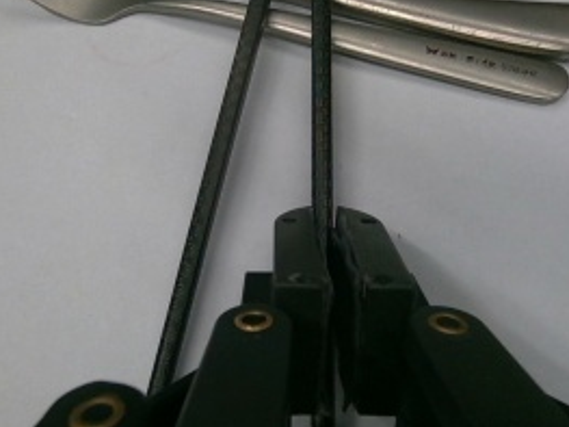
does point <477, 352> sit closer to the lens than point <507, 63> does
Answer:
yes
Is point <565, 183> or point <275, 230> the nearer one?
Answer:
point <275, 230>
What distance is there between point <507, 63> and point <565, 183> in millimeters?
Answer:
36 millimeters
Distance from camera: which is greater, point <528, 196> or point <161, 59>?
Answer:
point <161, 59>
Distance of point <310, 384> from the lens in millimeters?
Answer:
74 millimeters
